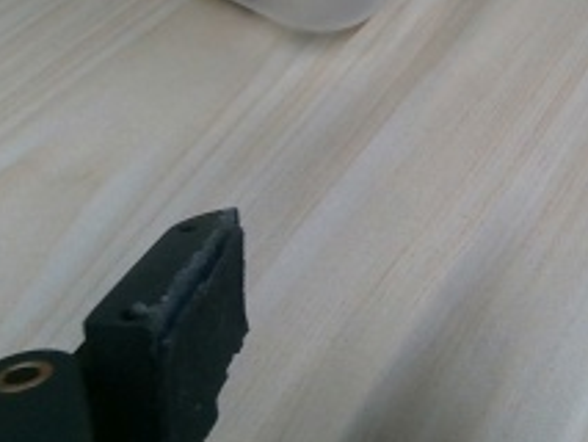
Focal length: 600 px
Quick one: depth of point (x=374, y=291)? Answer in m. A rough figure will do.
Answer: 0.15 m.
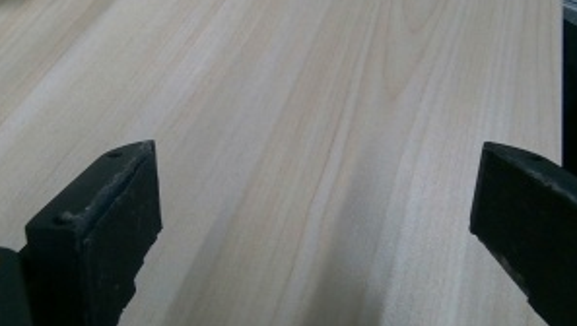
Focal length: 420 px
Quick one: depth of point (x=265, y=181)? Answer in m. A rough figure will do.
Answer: 0.14 m.
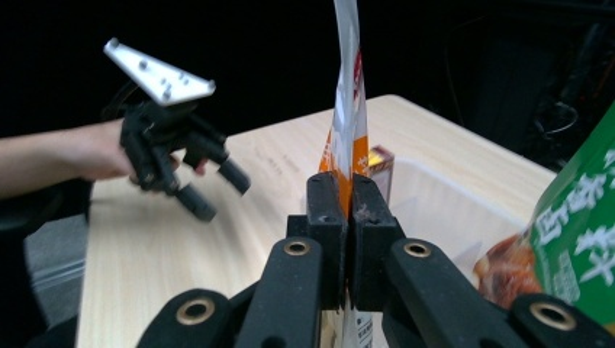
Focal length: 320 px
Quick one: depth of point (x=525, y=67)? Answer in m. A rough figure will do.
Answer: 1.17 m.
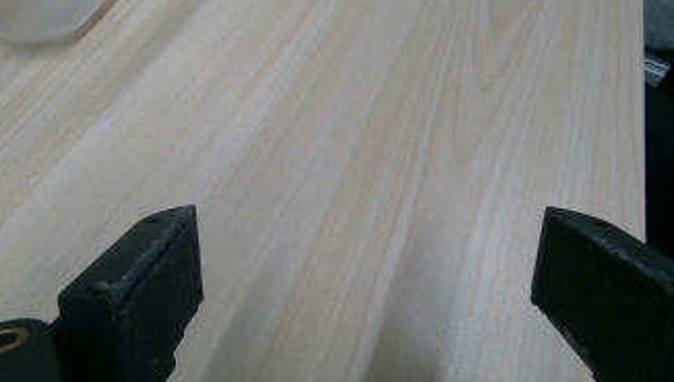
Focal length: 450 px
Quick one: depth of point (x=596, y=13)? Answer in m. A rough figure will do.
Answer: 0.22 m.
